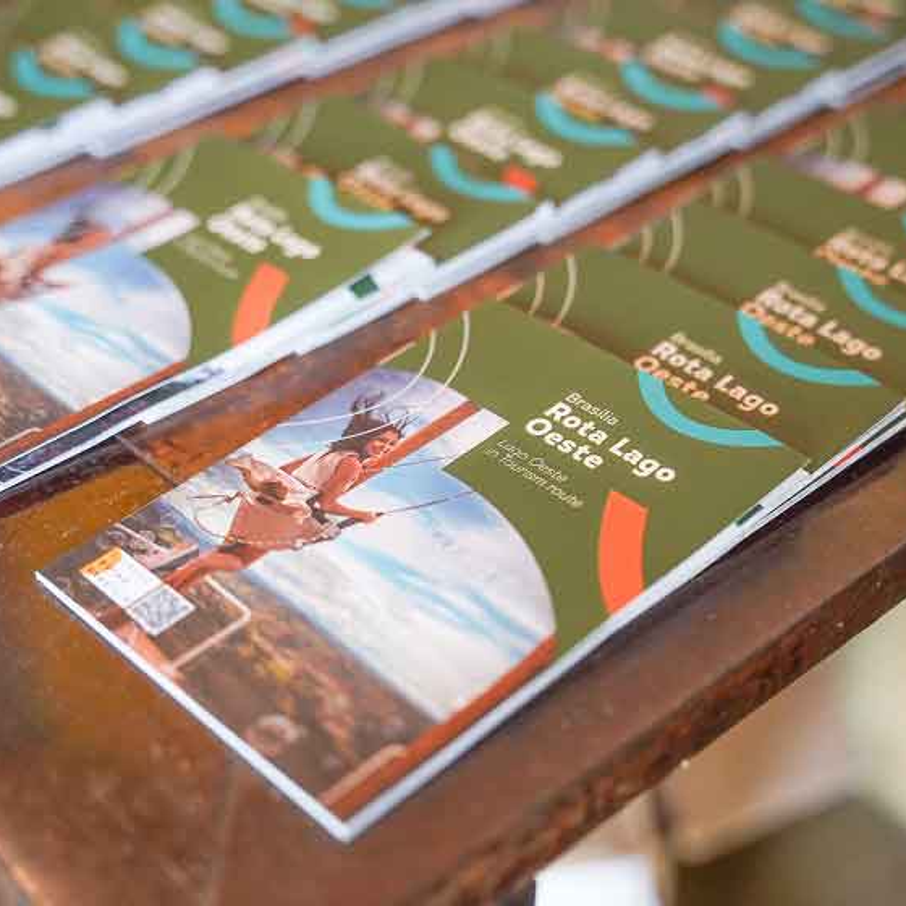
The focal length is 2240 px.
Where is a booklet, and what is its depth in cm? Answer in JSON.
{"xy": [421, 552], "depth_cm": 60.8}
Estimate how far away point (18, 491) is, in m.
0.645
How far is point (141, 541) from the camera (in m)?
0.615
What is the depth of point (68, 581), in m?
0.607
